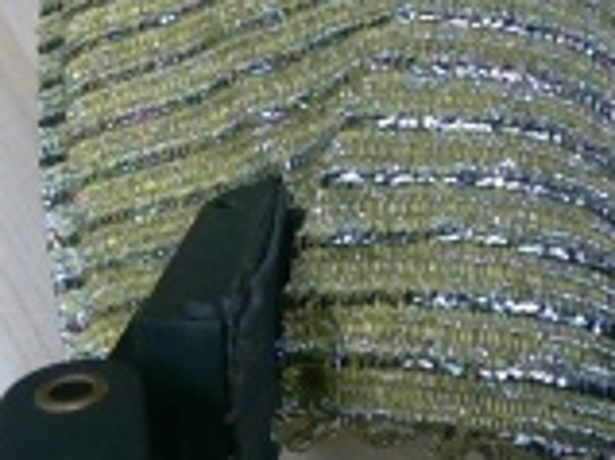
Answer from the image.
How far does the camera sit from point (551, 442)? Answer: 8.1 centimetres.
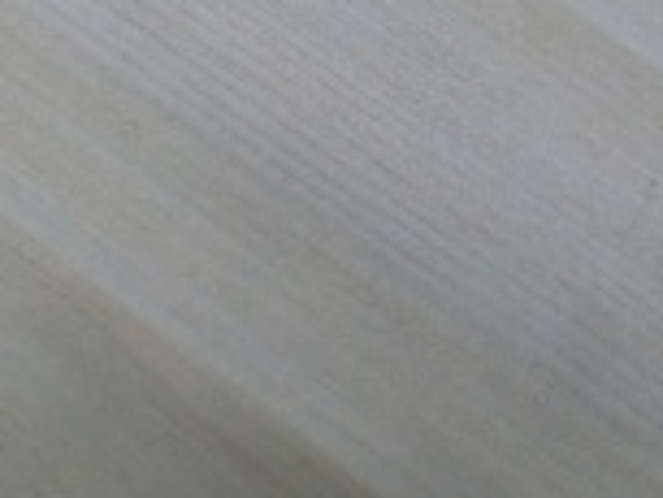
How far does the camera sit from point (231, 378)? Answer: 14.0 centimetres.
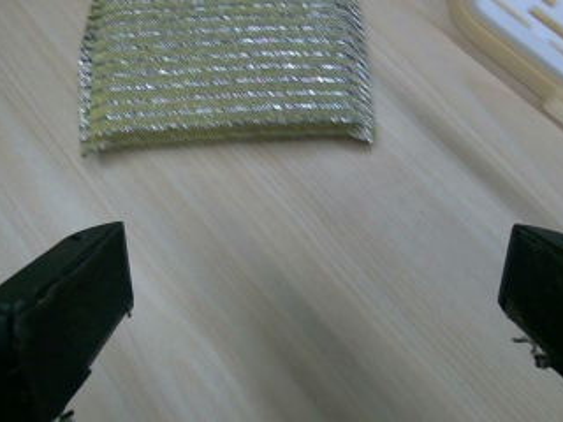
How far does the camera sit from point (224, 357)? Answer: 14.9 centimetres.
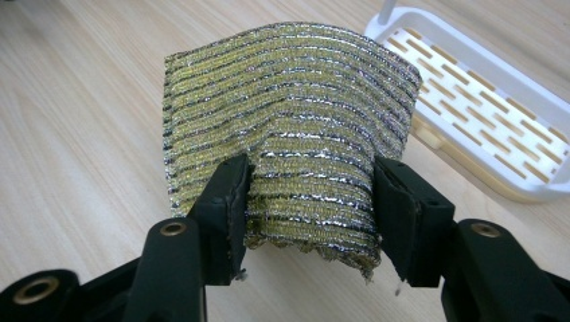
How far does the camera sit from point (88, 275)? Answer: 17.2 centimetres.
